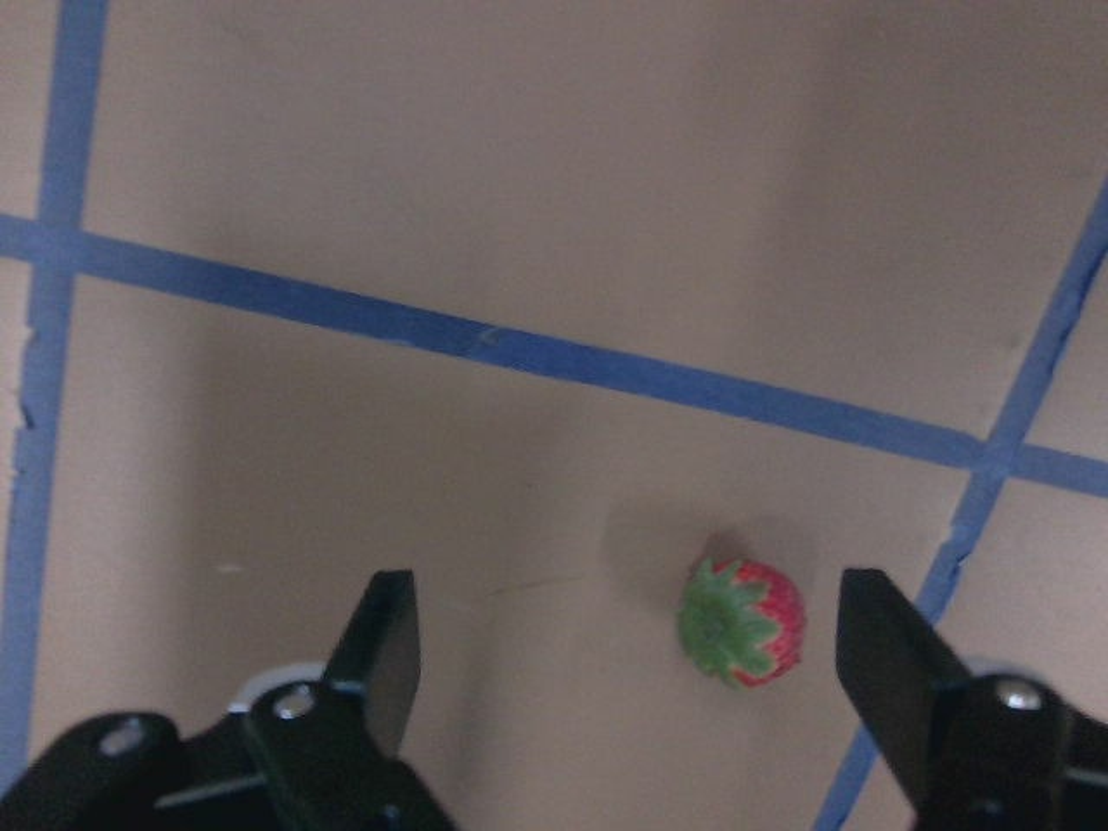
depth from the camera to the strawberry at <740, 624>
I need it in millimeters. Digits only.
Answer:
193
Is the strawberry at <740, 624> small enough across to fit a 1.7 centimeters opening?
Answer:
No
